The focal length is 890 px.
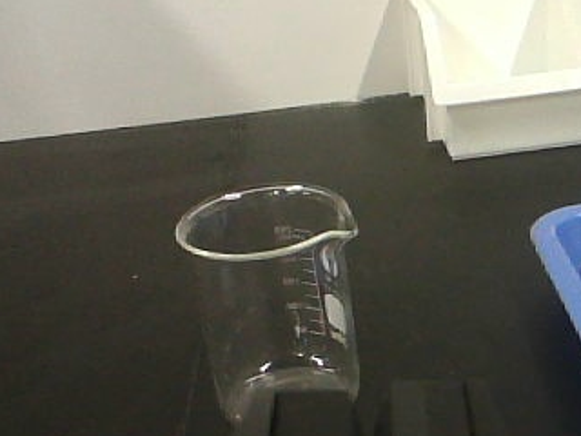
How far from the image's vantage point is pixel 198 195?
0.717 m

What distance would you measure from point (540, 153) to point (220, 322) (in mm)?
386

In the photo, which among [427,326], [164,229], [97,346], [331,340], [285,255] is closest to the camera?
[285,255]

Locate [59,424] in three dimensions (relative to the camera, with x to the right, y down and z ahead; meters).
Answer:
(-0.113, 0.102, 0.454)

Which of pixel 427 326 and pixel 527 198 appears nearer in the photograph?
pixel 427 326

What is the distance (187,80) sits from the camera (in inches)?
35.46

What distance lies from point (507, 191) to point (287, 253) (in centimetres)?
30.8

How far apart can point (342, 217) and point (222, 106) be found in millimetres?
533

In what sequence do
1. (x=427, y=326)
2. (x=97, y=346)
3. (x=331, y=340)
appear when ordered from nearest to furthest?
(x=331, y=340) → (x=427, y=326) → (x=97, y=346)

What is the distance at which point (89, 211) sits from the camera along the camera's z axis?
715 mm

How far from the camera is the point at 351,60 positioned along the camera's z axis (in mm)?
890

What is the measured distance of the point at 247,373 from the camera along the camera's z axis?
400 millimetres

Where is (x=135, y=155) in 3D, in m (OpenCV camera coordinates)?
(-0.139, -0.056, 0.824)

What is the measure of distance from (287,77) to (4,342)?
0.448 m

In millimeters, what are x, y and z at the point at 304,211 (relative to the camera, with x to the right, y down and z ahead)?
(6, -3, 426)

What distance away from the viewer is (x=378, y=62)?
2.921ft

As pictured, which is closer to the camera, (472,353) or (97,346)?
(472,353)

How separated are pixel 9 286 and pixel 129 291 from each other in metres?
0.090

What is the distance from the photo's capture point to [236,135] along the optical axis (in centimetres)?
84.4

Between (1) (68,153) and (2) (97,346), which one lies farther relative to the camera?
(1) (68,153)

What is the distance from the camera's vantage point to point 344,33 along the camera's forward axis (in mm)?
879

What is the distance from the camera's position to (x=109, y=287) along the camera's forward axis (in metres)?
0.585

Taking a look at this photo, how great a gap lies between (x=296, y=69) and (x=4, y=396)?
50.1 centimetres
